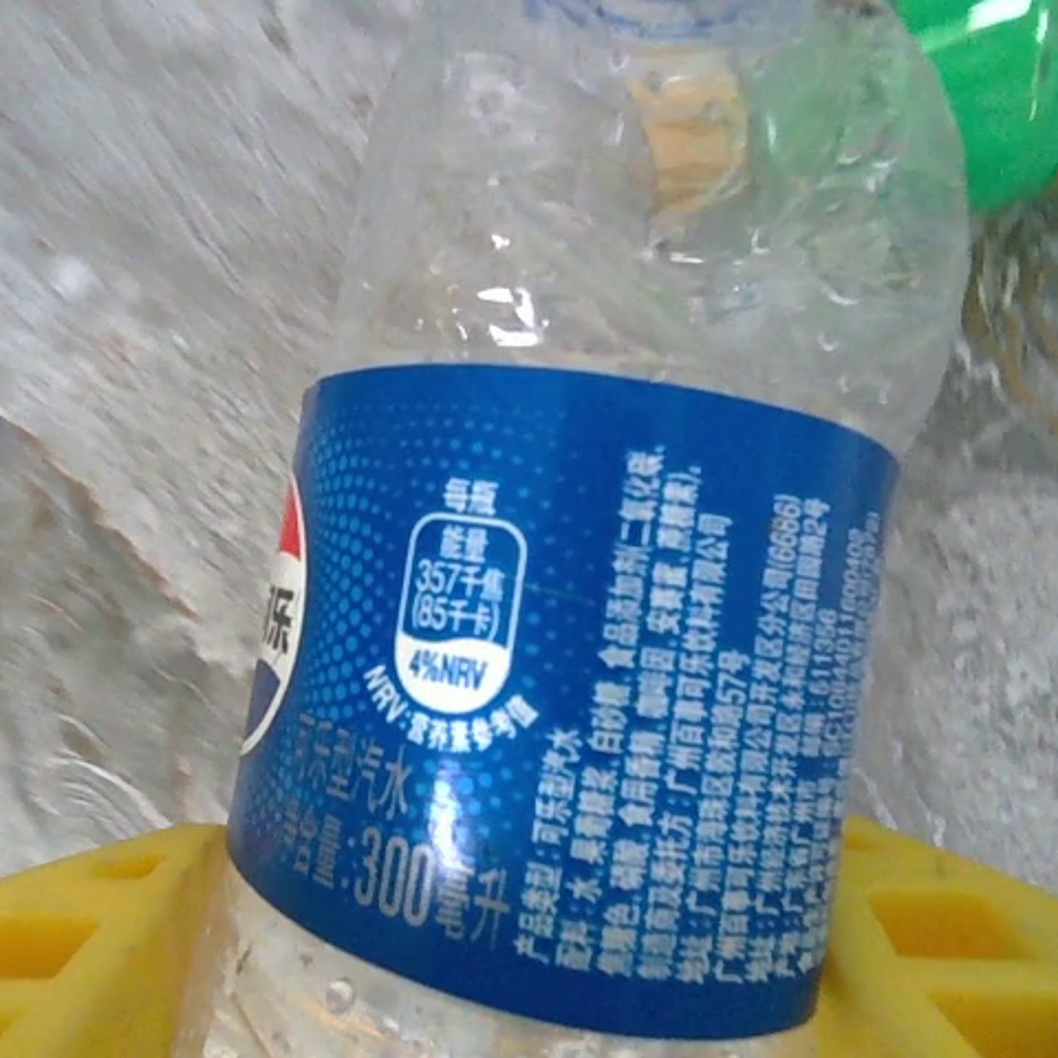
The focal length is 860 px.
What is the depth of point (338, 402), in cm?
6.8
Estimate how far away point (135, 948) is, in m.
0.064
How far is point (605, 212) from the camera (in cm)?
6.2
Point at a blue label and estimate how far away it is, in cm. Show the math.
Location: (571, 605)
Opposite edges: (509, 1011), (604, 377)
Apparent size = √((604 - 509)² + (1011 - 377)²) = 641 px
Real size ≈ 3.9 cm
Depth = focal length × real size / apparent size = 860 × 3.9 / 641 = 5.2 cm
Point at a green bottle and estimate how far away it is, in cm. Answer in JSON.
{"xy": [1052, 82], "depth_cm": 13.0}
